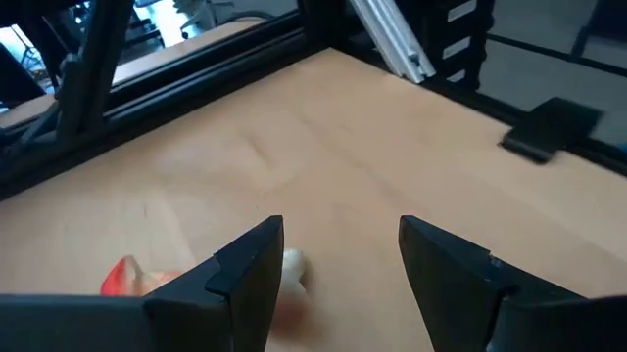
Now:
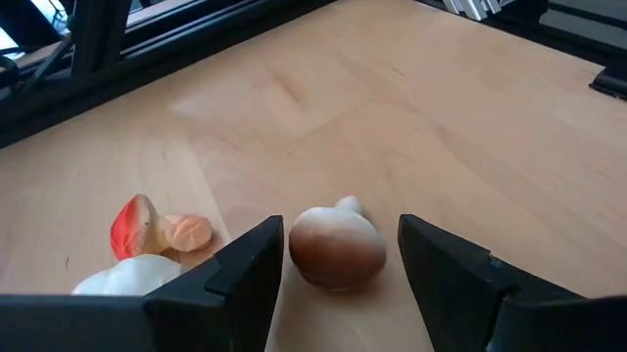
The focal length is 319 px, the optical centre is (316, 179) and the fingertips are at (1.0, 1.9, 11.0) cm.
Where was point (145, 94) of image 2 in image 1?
[124, 152]
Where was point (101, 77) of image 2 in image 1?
[84, 139]
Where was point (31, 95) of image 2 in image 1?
[17, 159]
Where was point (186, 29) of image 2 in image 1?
[163, 93]
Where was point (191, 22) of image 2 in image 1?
[169, 84]
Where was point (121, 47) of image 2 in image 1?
[105, 109]
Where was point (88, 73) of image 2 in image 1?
[73, 136]
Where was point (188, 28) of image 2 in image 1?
[165, 92]
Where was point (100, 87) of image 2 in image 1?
[82, 148]
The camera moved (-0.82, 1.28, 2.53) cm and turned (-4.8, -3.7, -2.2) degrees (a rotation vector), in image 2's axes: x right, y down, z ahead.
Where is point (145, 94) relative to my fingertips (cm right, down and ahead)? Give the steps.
Match in image 1: (124, 152)
Lens distortion: small
Without the rotation = (124, 152) rotated by (4.8, 3.7, 2.2) degrees = (151, 119)
Shift in y = 119 - 94 = 25 px
Pixels from centre = 119 - 179 = -60 px
Depth = (focal length * move down - pixels from centre * move ahead) / shift = (319 * 1.28 - (-60) * 2.53) / 25 = (408.32 - (-151.8)) / 25 = 560.12 / 25 = 22.4 cm
Right of the camera = (x - centre x) * depth / focal length = (145 - 316) * 22.4 / 319 = -12.0 cm
Down from the camera = (y - centre y) * depth / focal length = (94 - 179) * 22.4 / 319 = -6.0 cm
Offset = (right, down, depth) - fingertips = (-12.0, -6.0, 22.4) - (1.0, 1.9, 11.0) = (-13.0, -7.9, 11.4) cm
Between the fingers? no
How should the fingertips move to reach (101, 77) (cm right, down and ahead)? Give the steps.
Match in image 1: (84, 139)
Lens distortion: small
Without the rotation = (84, 139) rotated by (4.8, 3.7, 2.2) degrees = (113, 106)
Shift in y = 106 - 77 = 29 px
Pixels from centre = 106 - 179 = -73 px
Depth = (focal length * move down - pixels from centre * move ahead) / shift = (319 * 1.28 - (-73) * 2.53) / 29 = (408.32 - (-184.69)) / 29 = 593.01 / 29 = 20.4 cm
Right of the camera: about -13.9 cm
Down from the camera: about -6.6 cm
Offset = (right, down, depth) - fingertips = (-13.9, -6.6, 20.4) - (1.0, 1.9, 11.0) = (-14.9, -8.5, 9.4) cm
Between the fingers? no
